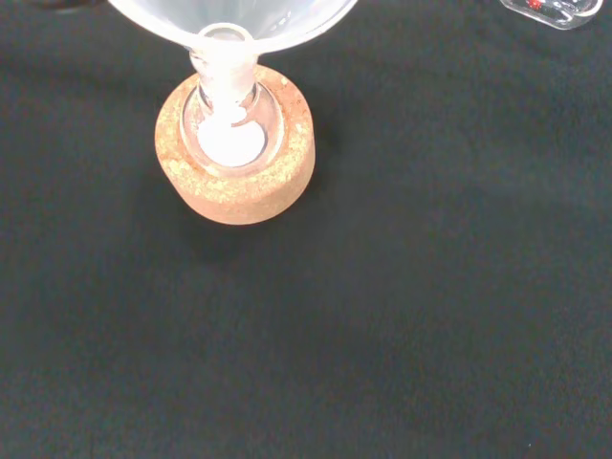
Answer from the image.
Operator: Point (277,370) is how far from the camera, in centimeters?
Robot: 28.0
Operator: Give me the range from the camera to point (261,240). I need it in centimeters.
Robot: 30.1
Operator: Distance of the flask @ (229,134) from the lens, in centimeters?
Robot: 27.6
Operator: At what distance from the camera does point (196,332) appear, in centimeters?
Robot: 28.7
